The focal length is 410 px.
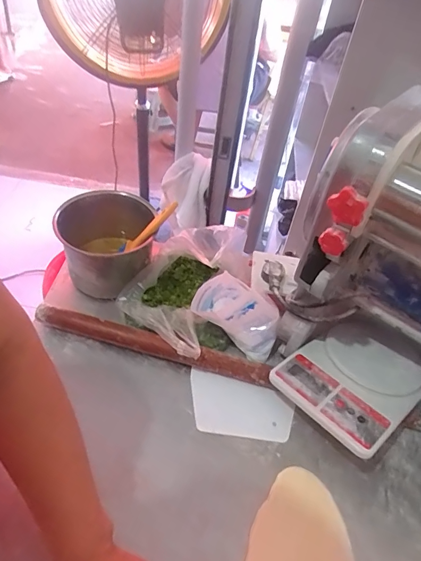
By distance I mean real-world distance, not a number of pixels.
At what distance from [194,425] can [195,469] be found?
0.054m

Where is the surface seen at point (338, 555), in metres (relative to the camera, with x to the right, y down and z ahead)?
(0.139, 0.299, 0.443)

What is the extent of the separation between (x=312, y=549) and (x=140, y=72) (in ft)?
4.359

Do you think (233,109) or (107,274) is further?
(233,109)

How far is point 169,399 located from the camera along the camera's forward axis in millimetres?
557

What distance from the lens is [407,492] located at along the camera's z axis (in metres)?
0.507

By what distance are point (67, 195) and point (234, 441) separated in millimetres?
1910

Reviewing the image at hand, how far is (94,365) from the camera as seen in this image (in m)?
0.580

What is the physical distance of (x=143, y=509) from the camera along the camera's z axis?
1.544ft

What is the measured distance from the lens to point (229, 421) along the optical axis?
54.2cm

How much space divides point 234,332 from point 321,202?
0.240 meters

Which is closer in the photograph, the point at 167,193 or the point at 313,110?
the point at 167,193

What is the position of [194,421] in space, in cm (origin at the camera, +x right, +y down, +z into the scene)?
(-2.1, 18.6, 53.8)

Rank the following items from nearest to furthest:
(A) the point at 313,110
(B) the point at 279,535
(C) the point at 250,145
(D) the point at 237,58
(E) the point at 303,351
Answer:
(B) the point at 279,535 < (E) the point at 303,351 < (D) the point at 237,58 < (A) the point at 313,110 < (C) the point at 250,145

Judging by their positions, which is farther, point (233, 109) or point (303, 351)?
point (233, 109)

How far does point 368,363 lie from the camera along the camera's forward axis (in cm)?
56.6

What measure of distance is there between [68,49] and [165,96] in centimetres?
107.1

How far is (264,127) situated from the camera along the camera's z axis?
2549 millimetres

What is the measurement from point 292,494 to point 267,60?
2.016 m

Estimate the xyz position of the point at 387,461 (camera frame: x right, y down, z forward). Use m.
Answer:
(0.230, 0.235, 0.529)

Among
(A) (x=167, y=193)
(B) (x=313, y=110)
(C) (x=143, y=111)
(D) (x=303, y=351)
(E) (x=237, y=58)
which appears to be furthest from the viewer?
(C) (x=143, y=111)

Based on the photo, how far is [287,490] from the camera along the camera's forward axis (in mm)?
484

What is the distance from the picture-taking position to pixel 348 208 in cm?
37.5
